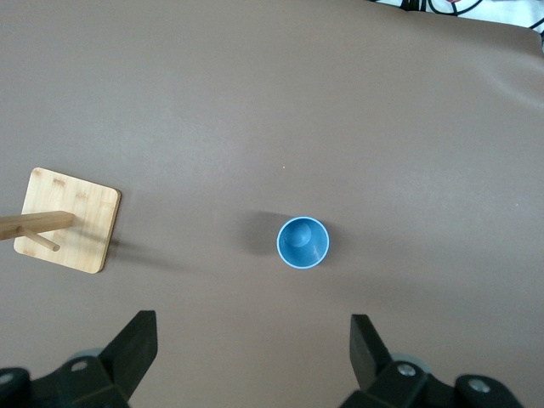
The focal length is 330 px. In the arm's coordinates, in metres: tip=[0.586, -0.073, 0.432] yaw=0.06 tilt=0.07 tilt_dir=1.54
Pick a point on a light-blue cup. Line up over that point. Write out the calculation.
Light-blue cup: pixel (303, 238)
Where the gripper would land: (268, 237)
Error right in the image ≈ 0.063 m
Error up in the image ≈ -0.003 m
Image right, in the arm's axes = (cos(yaw), sin(yaw)) = (cos(0.06), sin(0.06)) = (0.998, 0.060)
Image up, in the arm's axes = (-sin(yaw), cos(yaw)) = (-0.060, 0.998)
Move = error right × image right + error up × image up = 0.063 × (0.998, 0.060) + (-0.003) × (-0.060, 0.998) = (0.063, 0.001) m
Goal = tip + move = (0.586, -0.073) + (0.063, 0.001) = (0.649, -0.072) m
Length of the move = √(0.063² + 0.001²) = 0.063 m
Lined up already (within 0.02 m)? 0.063 ≥ 0.02, so no
